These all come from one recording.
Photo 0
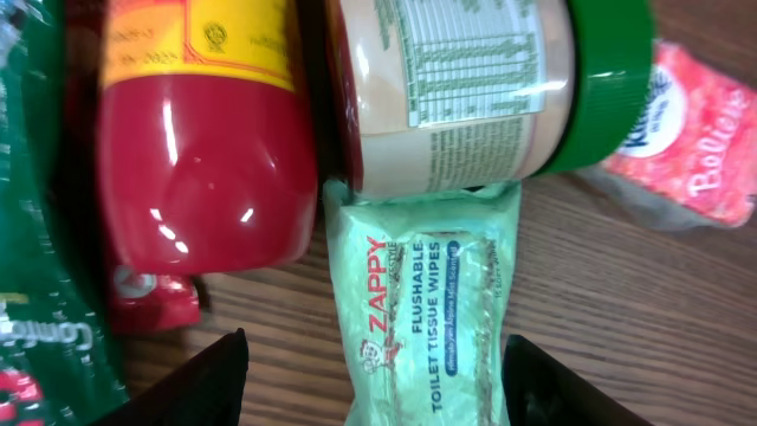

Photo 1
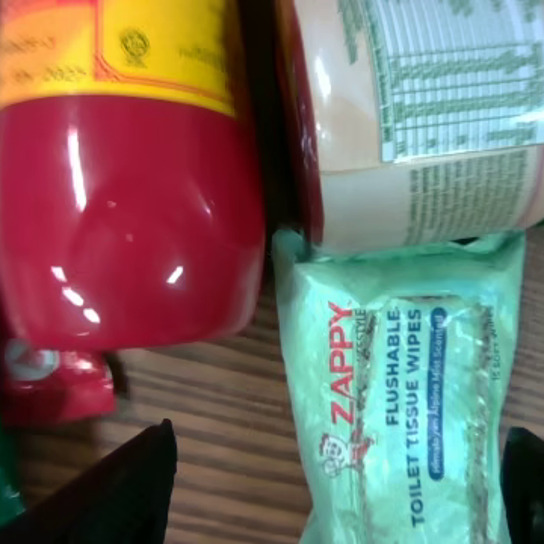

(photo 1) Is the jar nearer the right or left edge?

Right

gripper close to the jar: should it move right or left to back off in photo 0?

Left

